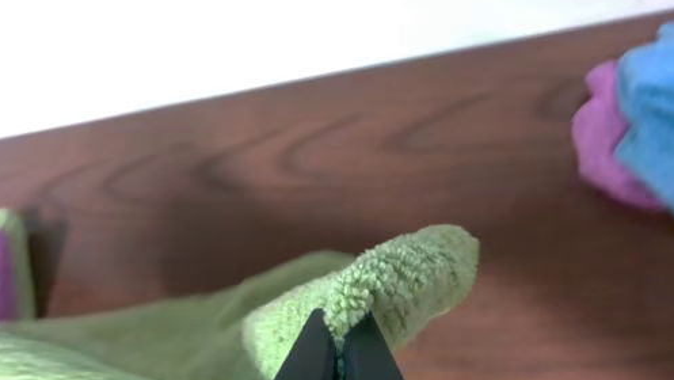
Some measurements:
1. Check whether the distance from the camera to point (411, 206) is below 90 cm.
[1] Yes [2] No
[1] Yes
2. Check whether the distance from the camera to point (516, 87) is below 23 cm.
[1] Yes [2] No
[2] No
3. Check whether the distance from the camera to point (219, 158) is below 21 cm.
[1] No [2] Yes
[1] No
